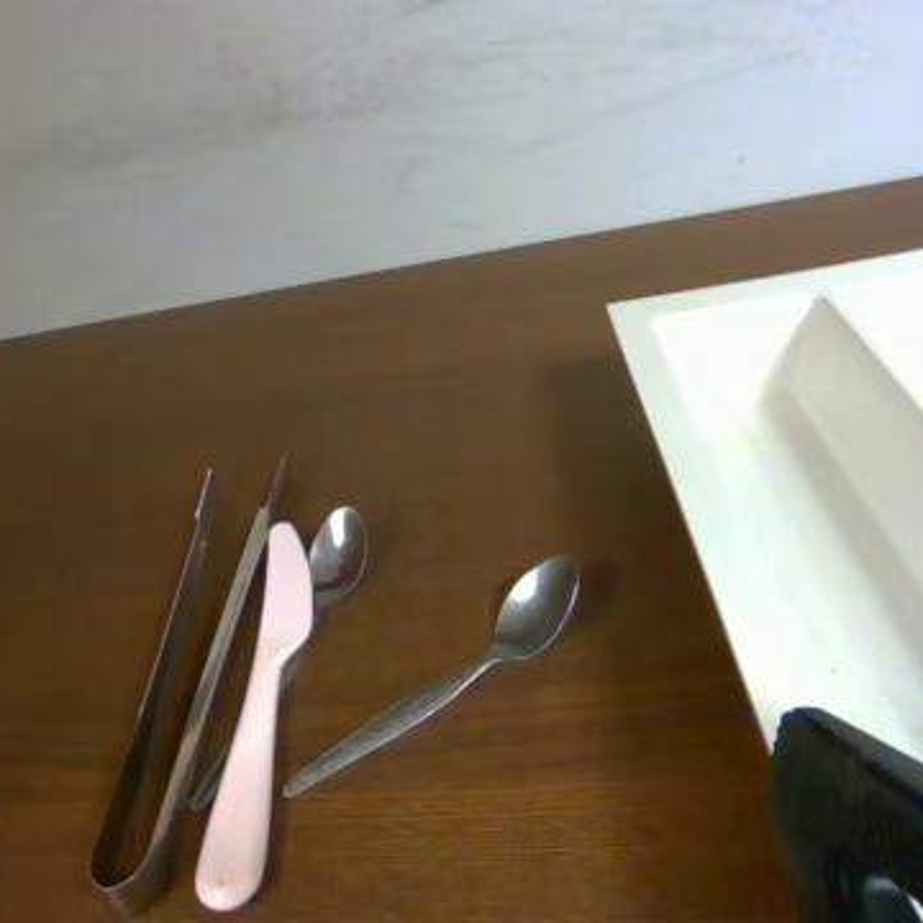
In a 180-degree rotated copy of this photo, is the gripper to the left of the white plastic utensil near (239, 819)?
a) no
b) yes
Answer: b
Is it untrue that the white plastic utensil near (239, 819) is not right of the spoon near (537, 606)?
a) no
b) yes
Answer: a
